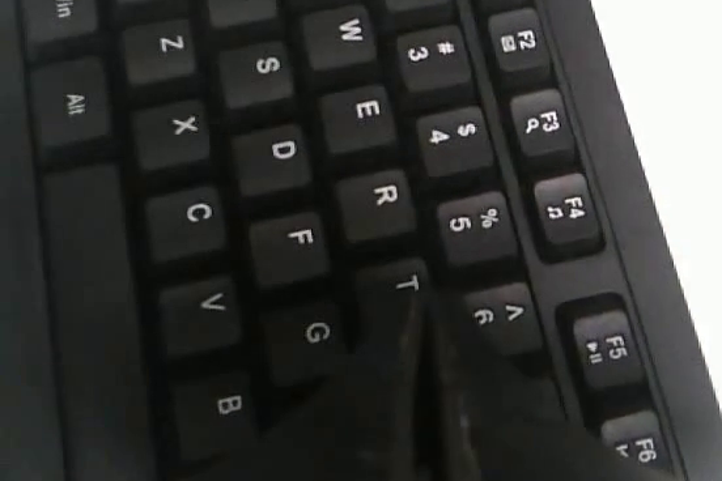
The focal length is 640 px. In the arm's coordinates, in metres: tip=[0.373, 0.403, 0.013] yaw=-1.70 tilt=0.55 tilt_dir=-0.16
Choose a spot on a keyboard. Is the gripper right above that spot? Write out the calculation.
Keyboard: pixel (285, 116)
Spot straight below the gripper: (424, 370)
Gap right in the picture ≈ -0.030 m
Gap up in the picture ≈ 0.052 m
Picture right, in the arm's axes = (cos(yaw), sin(yaw)) = (cos(-1.70), sin(-1.70)) = (-0.129, -0.992)
Picture up, in the arm's axes = (-sin(yaw), cos(yaw)) = (0.992, -0.129)
Move = gap right × picture right + gap up × picture up = -0.030 × (-0.129, -0.992) + 0.052 × (0.992, -0.129) = (0.055, 0.023) m
New position = tip + move = (0.373, 0.403) + (0.055, 0.023) = (0.428, 0.426) m
Length of the move = √(0.055² + 0.023²) = 0.060 m
Lined up (within 0.02 m)? 0.060 ≥ 0.02, so no
